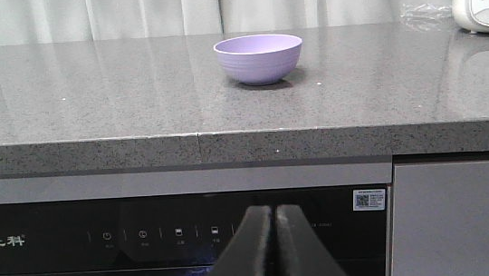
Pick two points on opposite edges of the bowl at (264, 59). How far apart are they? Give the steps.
Actual span ≈ 11.4 cm
Endpoints: (218, 59), (298, 59)
Span in the image = 298 - 218 = 80 px
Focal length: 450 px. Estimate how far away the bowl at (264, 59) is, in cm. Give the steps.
Distance from the camera = focal length × actual span / span in the image = 450 × 11.4 / 80 = 64.1 cm
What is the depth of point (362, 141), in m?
0.507
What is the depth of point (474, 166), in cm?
53.0
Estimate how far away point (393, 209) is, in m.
0.563
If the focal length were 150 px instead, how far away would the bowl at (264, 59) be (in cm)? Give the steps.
Distance from the camera = focal length × actual span / span in the image = 150 × 11.4 / 80 = 21.4 cm
